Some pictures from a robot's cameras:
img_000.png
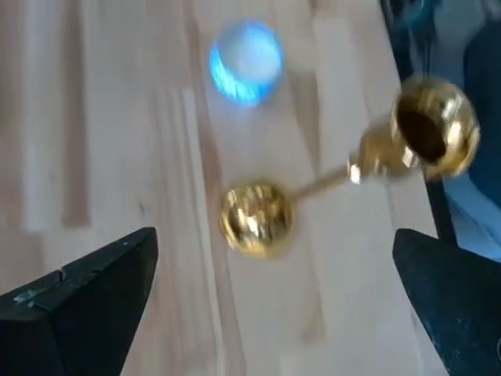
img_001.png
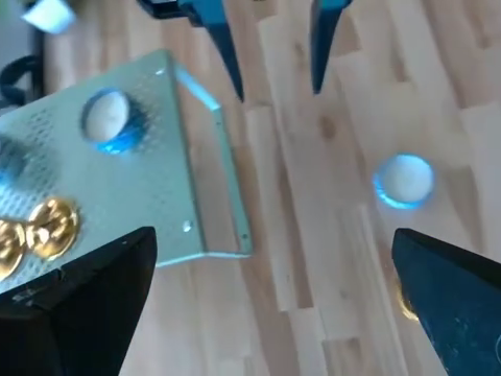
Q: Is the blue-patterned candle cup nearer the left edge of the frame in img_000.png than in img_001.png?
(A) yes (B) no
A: (B)
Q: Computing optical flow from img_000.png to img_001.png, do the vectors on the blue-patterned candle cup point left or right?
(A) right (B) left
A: (B)
